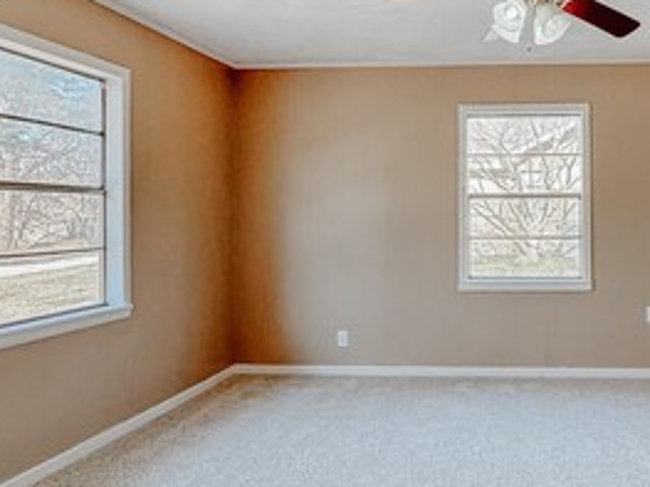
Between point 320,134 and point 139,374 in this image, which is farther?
point 320,134

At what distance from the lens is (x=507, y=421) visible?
4.02 m

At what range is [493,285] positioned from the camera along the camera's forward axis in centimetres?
514

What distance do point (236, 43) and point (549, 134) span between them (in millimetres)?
2437

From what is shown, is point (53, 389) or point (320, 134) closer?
point (53, 389)

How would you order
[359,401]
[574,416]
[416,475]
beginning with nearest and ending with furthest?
[416,475] → [574,416] → [359,401]

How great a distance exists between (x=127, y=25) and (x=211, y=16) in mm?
496

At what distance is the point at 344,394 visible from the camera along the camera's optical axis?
4.94m

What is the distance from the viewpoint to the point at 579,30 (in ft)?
13.4

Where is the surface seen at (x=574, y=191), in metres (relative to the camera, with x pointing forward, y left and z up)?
(4.96, -2.01, 0.42)

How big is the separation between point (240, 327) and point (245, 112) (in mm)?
1763

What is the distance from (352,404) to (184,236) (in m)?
1.69

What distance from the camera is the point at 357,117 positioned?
543cm

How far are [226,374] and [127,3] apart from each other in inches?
112

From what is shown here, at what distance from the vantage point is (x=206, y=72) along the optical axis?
5.33m

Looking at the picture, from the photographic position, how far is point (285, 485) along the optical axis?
3390 millimetres

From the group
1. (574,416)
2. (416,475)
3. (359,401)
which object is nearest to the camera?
(416,475)

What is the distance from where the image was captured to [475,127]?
521 cm

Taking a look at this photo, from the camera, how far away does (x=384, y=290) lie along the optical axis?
5.39 m

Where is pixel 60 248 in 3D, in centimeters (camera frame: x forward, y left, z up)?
(409, 135, -3)

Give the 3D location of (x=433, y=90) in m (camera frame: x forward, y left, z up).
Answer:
(5.24, -0.91, 1.23)

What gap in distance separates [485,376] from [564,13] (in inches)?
122
